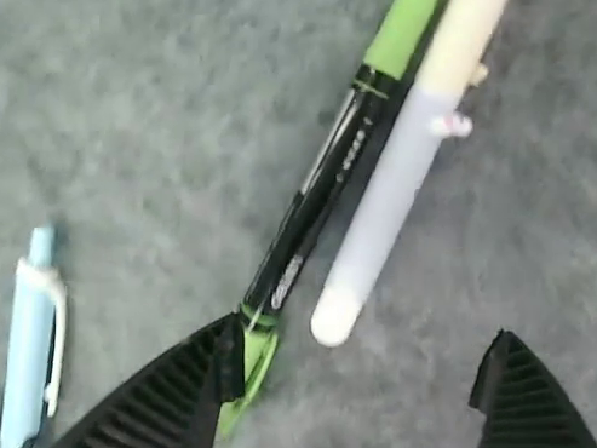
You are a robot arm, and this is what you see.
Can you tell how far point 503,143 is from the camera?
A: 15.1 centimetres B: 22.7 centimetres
A: 15.1 centimetres
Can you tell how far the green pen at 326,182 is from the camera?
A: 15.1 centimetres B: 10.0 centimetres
A: 15.1 centimetres
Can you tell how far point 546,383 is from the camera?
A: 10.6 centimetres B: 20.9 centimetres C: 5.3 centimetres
A: 10.6 centimetres
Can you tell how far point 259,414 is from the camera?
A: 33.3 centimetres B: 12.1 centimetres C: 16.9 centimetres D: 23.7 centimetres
C: 16.9 centimetres
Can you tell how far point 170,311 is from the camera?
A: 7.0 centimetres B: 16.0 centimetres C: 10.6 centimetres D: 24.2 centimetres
B: 16.0 centimetres
